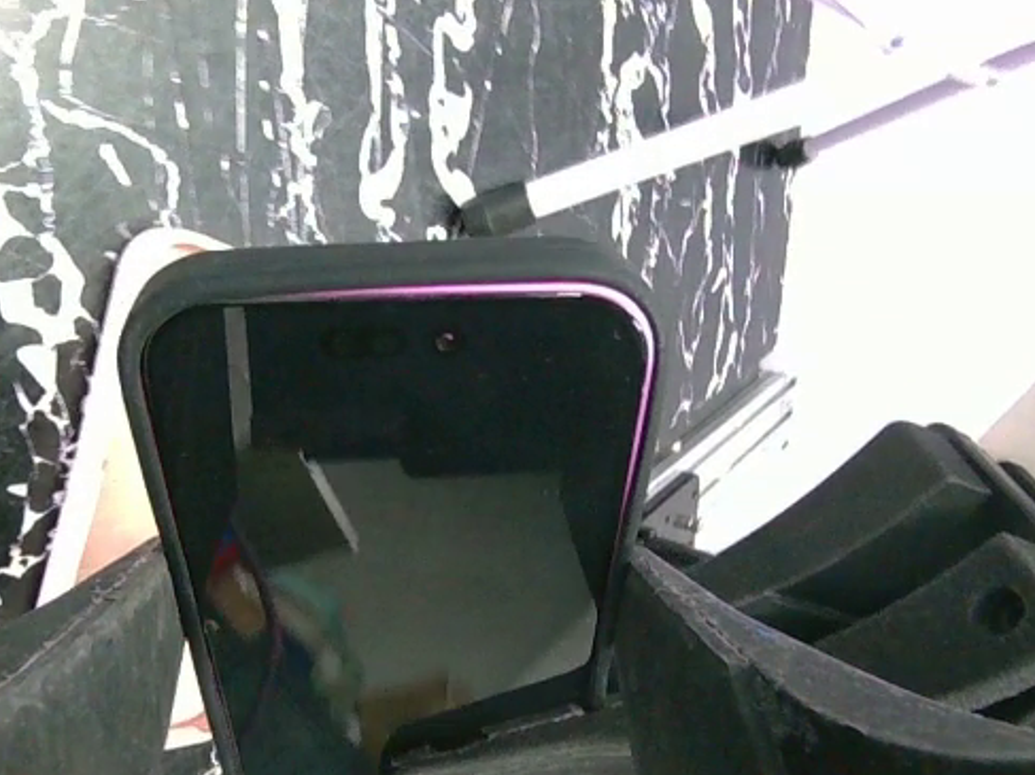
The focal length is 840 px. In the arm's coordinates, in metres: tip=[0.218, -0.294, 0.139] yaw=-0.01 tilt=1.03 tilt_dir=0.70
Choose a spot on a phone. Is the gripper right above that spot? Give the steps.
Phone: at (392, 434)
Spot straight below the gripper: (62, 453)
Error right in the image ≈ -0.021 m, after correcting for the viewing angle (in raw pixels, the point is right of the landing spot)
Error up in the image ≈ 0.031 m
Image right, in the arm's axes = (cos(yaw), sin(yaw)) = (cos(-0.01), sin(-0.01)) = (1.000, -0.010)
Image up, in the arm's axes = (-sin(yaw), cos(yaw)) = (0.010, 1.000)
Move = error right * image right + error up * image up = -0.021 * (1.000, -0.010) + 0.031 * (0.010, 1.000) = (-0.021, 0.031) m
New position = tip + move = (0.218, -0.294) + (-0.021, 0.031) = (0.197, -0.263) m
Length of the move = sqrt((-0.021)^2 + 0.031^2) = 0.037 m
Lined up (within 0.02 m)? 0.037 >= 0.02, so no
